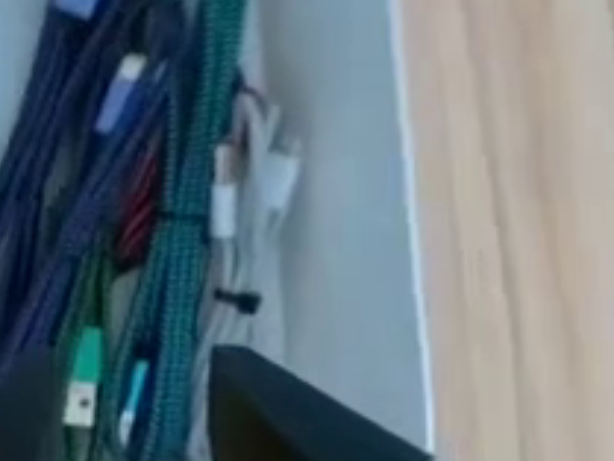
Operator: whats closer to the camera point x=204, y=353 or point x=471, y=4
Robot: point x=204, y=353
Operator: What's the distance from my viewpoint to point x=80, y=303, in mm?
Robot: 276
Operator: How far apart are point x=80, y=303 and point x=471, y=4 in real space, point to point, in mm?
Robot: 184
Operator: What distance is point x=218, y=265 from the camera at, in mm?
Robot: 301
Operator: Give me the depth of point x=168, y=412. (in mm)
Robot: 293
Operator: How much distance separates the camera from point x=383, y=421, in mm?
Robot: 276
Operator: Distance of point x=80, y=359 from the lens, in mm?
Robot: 273
